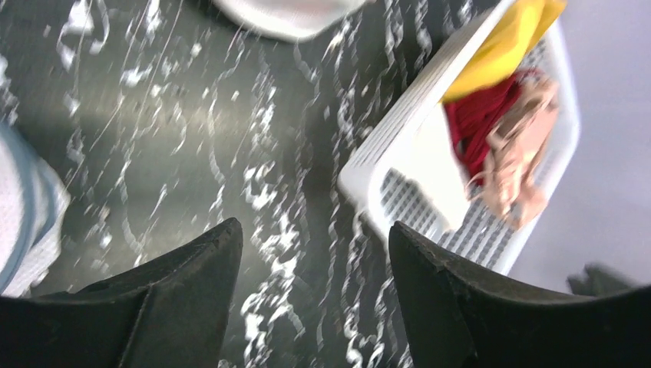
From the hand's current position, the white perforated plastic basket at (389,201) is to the right.
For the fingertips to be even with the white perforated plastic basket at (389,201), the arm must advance 6.8 inches.
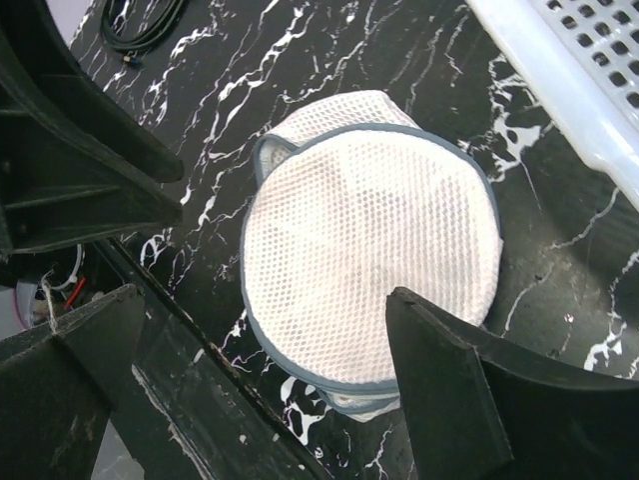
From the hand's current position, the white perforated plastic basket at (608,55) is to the right.
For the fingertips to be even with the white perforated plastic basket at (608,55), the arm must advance 5.9 inches.
